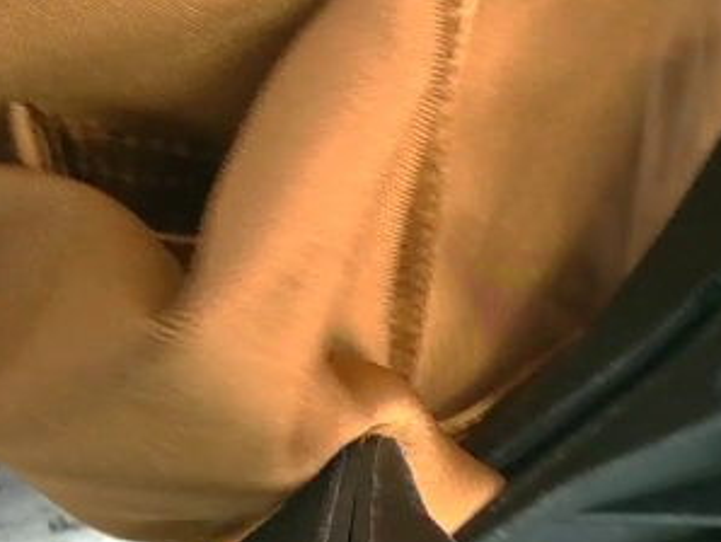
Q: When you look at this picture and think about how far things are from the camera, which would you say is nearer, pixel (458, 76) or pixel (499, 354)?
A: pixel (458, 76)
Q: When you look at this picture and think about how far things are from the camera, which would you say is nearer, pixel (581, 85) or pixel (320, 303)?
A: pixel (320, 303)
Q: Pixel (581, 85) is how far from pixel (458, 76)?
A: 40 mm
